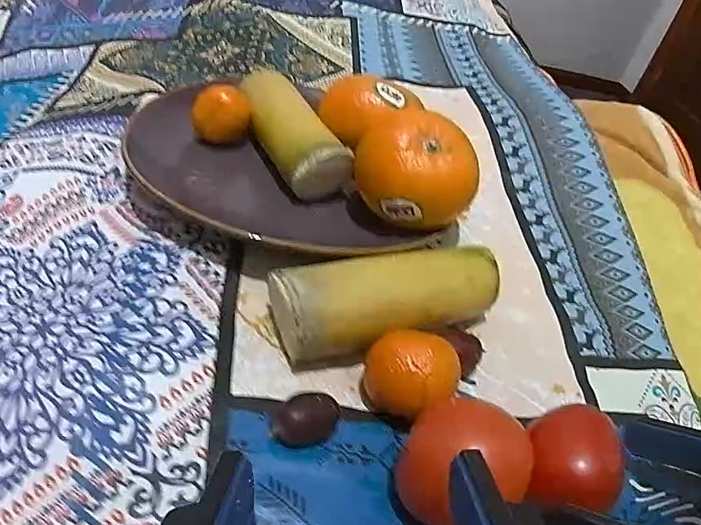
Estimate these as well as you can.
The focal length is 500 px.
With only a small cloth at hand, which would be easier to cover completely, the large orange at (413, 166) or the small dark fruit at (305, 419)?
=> the small dark fruit
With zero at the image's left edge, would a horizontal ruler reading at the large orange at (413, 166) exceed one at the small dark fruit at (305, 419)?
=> yes
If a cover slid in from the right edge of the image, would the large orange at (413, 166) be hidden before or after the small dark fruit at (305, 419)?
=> before
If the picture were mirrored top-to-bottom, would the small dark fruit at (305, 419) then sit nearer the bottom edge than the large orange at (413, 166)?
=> no
